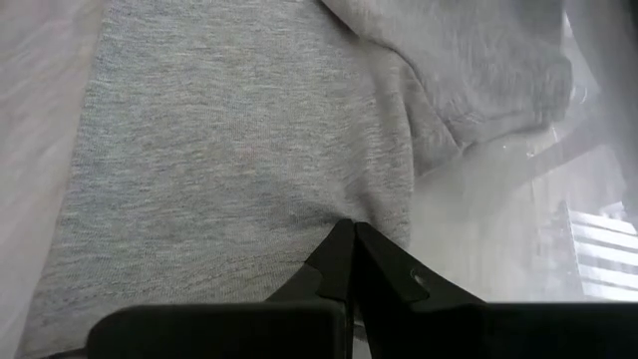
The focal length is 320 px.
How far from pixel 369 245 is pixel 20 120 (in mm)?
116

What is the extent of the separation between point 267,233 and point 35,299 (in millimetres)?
65

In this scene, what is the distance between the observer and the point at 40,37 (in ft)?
0.363

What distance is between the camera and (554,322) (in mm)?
35

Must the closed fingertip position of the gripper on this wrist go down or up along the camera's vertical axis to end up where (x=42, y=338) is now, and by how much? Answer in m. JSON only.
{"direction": "down", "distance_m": 0.023}

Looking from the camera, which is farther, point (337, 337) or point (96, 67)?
point (96, 67)

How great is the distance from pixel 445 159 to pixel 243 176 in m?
0.079

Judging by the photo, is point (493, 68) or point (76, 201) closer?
point (76, 201)

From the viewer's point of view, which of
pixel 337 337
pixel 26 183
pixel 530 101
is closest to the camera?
pixel 337 337

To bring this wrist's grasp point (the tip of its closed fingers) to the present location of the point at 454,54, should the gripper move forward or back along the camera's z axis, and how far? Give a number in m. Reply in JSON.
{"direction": "forward", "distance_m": 0.036}

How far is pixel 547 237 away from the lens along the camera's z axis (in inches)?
5.01

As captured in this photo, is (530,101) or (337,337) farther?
(530,101)

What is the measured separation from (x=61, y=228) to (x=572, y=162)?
7.71 inches

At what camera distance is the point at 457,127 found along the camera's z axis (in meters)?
0.133

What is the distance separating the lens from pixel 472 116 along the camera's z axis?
13.6cm

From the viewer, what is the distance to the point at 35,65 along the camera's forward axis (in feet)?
0.354

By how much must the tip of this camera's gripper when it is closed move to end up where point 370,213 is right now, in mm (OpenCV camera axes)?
(7, -8, 4)

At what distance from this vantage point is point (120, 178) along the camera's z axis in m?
0.101

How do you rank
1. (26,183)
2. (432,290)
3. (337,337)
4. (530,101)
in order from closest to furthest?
(337,337)
(432,290)
(26,183)
(530,101)

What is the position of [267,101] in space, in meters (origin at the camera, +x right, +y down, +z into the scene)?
(-0.020, -0.031, 0.122)

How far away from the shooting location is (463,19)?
15.2 cm

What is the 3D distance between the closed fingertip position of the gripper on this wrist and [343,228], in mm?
12

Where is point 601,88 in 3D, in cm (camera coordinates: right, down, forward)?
(14.2, -4.8, 16.1)

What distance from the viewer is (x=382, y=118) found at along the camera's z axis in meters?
0.125

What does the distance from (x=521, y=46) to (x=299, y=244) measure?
0.143m

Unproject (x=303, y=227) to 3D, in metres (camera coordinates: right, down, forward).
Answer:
(-0.006, 0.015, 0.108)

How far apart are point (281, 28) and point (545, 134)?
0.127 meters
